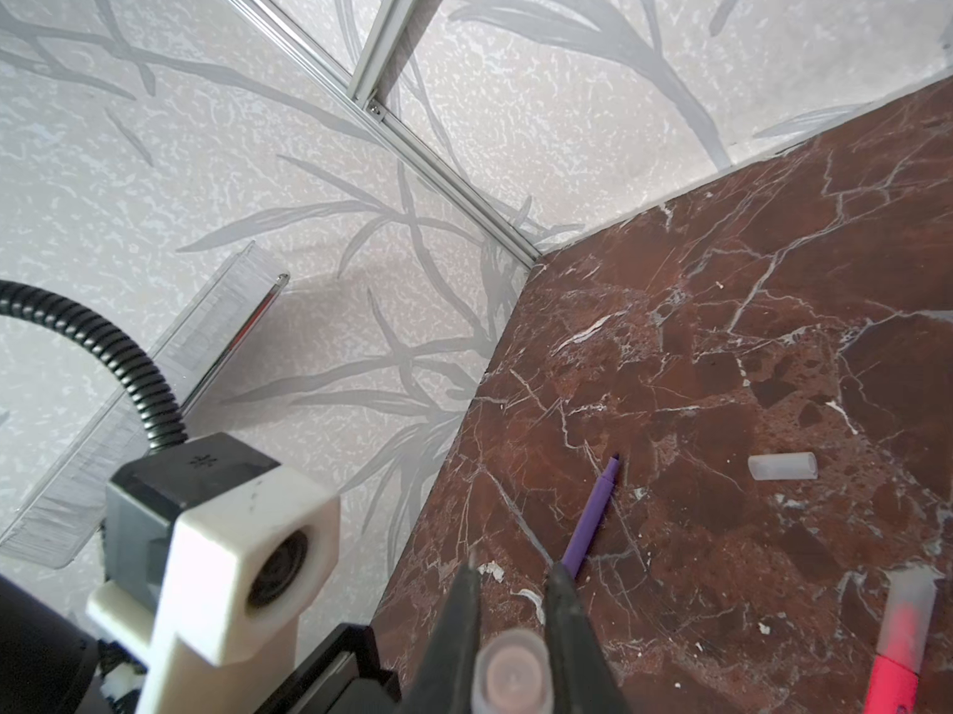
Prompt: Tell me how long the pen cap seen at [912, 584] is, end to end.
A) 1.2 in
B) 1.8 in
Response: B

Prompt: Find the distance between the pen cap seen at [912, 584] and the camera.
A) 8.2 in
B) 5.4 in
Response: A

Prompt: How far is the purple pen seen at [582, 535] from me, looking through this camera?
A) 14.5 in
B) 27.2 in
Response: A

